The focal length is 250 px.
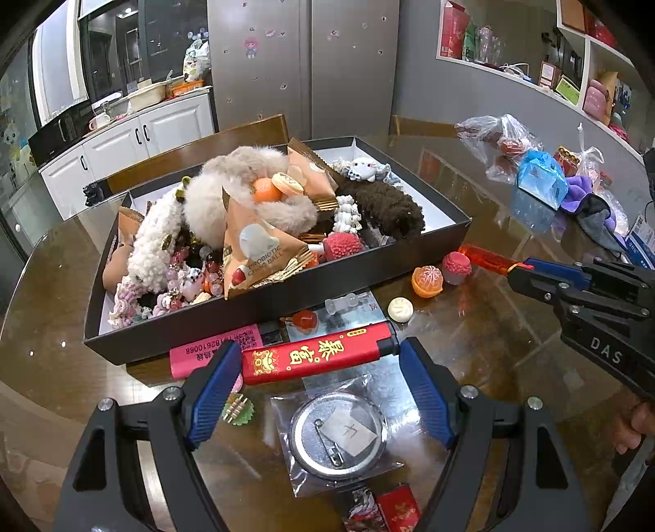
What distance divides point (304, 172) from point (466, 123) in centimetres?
73.0

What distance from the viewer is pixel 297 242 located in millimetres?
150

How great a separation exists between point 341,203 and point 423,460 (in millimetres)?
187

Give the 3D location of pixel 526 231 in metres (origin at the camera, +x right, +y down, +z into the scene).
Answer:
(0.283, -0.059, 0.259)

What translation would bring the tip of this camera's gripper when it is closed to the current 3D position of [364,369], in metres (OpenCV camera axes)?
(0.028, 0.027, 0.022)

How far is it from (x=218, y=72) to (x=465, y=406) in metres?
1.211

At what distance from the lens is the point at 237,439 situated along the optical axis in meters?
0.120

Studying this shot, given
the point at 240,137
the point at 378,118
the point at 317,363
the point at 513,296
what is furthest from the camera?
the point at 378,118

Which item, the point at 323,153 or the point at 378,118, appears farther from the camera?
the point at 378,118

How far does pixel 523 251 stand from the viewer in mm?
232

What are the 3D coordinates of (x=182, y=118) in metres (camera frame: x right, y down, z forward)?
(-0.810, -0.913, 1.104)

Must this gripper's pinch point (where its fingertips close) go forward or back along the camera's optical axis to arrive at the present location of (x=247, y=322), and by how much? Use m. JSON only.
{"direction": "forward", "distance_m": 0.026}

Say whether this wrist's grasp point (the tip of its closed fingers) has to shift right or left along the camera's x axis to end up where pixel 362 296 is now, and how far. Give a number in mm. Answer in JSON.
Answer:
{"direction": "right", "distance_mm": 30}

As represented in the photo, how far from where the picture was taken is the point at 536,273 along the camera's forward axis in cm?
12.2

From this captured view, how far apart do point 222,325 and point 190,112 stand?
1.532 m

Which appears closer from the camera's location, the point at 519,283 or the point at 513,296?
the point at 519,283

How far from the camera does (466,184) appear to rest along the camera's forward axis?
0.329m

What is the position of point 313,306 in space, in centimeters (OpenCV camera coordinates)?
(-0.5, 2.2, 17.4)

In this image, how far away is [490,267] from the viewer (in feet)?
0.568

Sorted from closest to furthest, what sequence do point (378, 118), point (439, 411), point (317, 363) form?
1. point (439, 411)
2. point (317, 363)
3. point (378, 118)

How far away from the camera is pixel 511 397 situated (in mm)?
129

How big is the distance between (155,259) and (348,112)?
4.152 feet

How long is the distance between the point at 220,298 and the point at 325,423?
0.091 m

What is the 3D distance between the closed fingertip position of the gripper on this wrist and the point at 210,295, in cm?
8.2

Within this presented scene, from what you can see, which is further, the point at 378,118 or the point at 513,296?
the point at 378,118

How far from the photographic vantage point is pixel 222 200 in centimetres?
14.0

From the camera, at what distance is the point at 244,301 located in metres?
0.141
